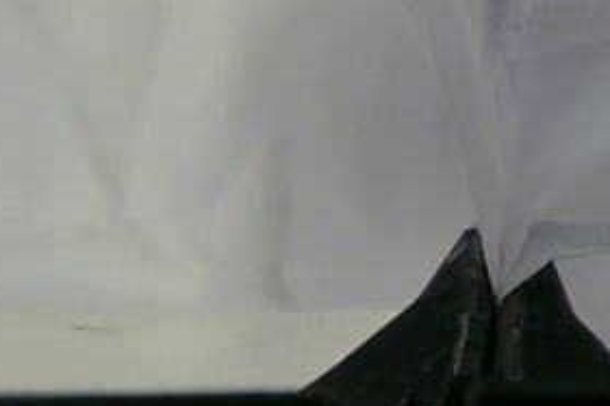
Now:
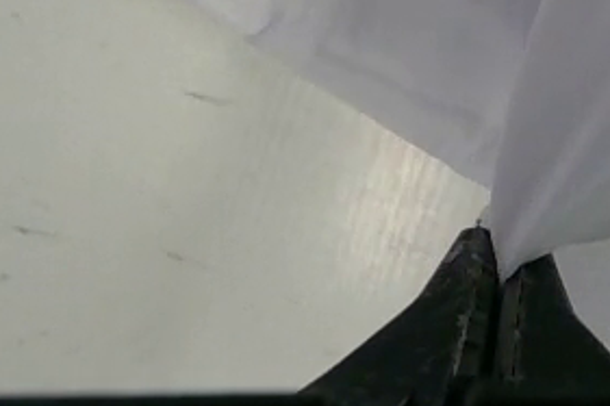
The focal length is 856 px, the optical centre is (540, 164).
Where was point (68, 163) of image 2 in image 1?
out of view
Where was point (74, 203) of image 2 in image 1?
out of view
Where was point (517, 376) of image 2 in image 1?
on the gripper
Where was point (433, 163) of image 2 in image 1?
hidden
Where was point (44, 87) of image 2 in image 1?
out of view
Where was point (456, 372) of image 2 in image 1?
on the gripper
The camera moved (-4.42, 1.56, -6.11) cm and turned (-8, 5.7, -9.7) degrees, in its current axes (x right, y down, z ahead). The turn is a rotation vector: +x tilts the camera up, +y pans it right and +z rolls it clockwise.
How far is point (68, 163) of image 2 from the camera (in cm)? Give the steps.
Same point in image 1: out of view, so can't triangulate
Depth by eye ≈ 30.8 cm
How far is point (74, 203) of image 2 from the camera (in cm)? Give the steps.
Same point in image 1: out of view, so can't triangulate
Depth by eye ≈ 31.3 cm
